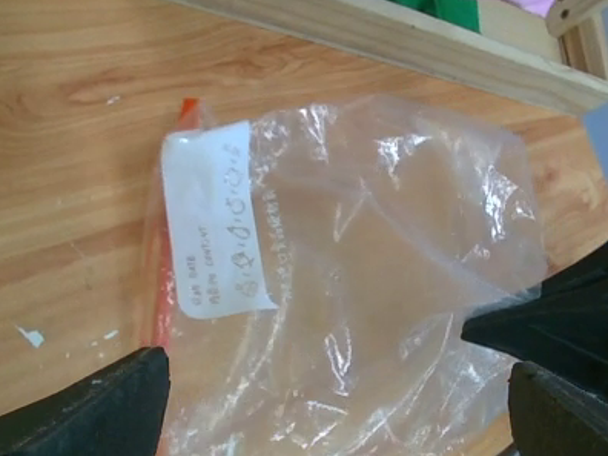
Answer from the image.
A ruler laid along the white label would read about 0.110 m.
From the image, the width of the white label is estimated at 0.050 m.
